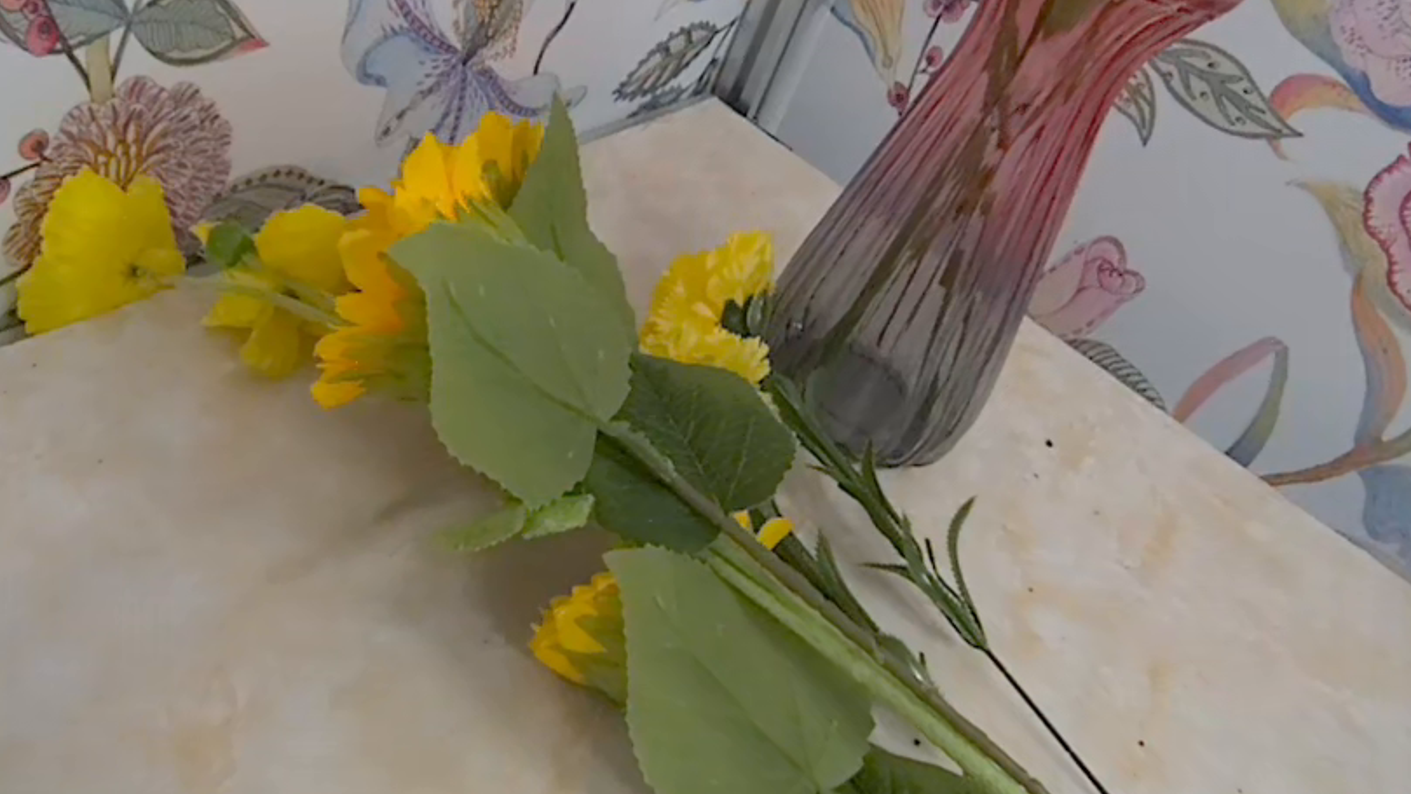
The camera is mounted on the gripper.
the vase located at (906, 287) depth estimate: 470mm
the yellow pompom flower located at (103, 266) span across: 48mm
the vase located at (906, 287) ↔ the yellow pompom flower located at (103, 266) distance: 302mm
